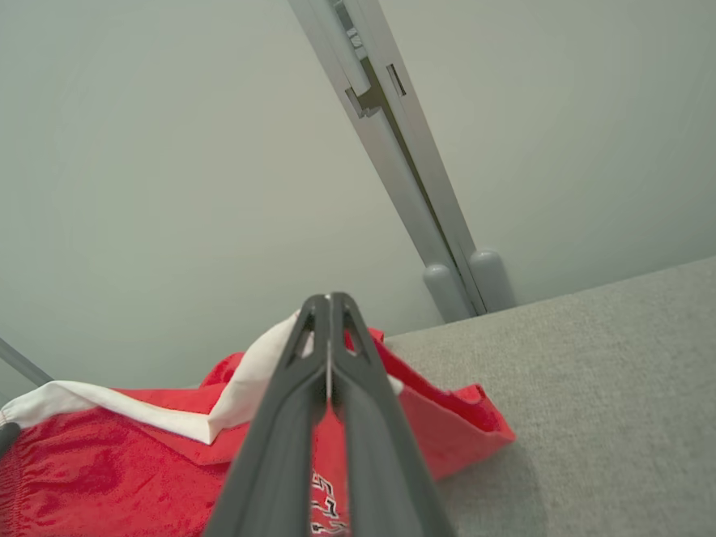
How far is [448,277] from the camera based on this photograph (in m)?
0.570

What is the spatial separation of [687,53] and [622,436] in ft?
1.200

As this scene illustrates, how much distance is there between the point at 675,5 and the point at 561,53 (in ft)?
0.298

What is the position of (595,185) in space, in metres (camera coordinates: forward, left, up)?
(0.464, -0.260, 0.091)

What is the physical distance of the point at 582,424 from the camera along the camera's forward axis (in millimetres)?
212

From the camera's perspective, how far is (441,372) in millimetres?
286

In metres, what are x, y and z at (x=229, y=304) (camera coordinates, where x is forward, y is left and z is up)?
(0.652, 0.212, -0.059)

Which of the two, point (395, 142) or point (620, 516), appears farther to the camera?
point (395, 142)

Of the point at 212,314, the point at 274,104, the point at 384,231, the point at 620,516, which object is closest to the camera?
the point at 620,516

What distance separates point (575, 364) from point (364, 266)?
0.357m

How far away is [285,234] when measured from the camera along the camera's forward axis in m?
0.561

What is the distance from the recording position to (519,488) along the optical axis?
0.648ft

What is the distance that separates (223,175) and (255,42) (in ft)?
0.552

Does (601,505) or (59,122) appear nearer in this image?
(601,505)

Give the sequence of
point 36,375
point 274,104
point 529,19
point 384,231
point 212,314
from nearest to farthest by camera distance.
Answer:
point 529,19
point 274,104
point 384,231
point 212,314
point 36,375

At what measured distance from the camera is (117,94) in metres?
0.464

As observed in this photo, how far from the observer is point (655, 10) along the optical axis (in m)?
0.361

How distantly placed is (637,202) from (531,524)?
412 mm

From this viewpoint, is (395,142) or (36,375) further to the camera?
(36,375)

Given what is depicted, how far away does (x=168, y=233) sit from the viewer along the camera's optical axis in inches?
22.94

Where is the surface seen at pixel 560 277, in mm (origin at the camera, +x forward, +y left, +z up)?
(543, -261, -11)

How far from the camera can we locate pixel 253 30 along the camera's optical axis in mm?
412
